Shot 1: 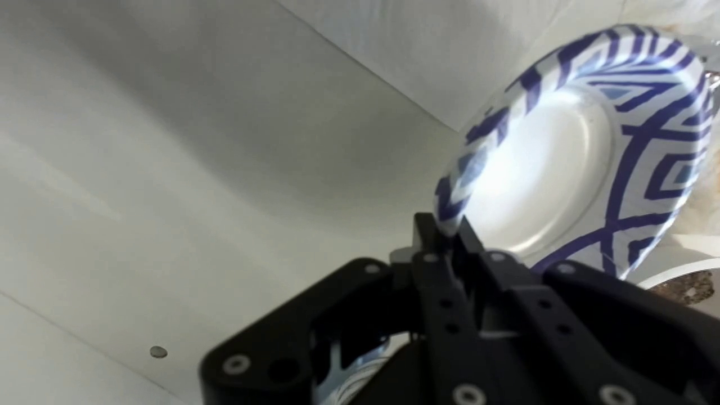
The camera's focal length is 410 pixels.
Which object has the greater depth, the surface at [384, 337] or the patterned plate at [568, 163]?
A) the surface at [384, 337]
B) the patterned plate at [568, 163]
B)
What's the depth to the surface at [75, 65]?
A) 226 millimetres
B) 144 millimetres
A)
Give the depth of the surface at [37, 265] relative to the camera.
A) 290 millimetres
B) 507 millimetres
A)
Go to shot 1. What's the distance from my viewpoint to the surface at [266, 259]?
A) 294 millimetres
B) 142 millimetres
A)
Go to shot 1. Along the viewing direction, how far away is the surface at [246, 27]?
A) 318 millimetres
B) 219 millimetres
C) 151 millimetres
B)
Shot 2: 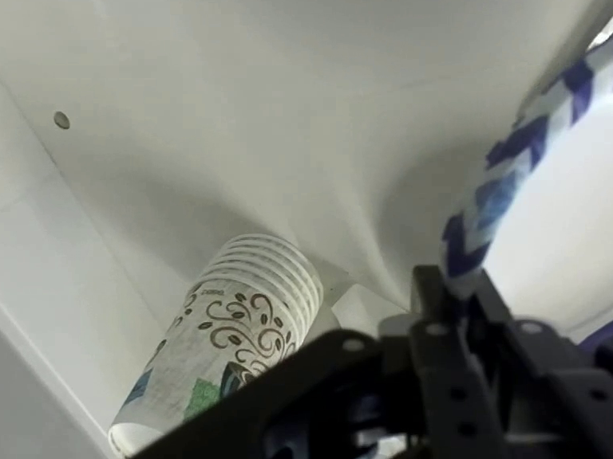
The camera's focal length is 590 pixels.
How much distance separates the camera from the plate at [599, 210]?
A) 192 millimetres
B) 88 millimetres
A)
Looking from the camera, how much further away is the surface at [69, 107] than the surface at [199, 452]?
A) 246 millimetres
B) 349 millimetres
B)
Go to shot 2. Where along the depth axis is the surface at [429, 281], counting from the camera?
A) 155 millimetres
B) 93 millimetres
A)
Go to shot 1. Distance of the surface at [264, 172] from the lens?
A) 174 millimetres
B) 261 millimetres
B)
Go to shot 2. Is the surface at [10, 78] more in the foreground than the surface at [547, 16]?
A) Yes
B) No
B)
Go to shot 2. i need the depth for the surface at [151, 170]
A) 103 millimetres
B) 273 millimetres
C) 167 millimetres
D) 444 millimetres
D)
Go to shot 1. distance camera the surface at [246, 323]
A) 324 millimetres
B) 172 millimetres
A)
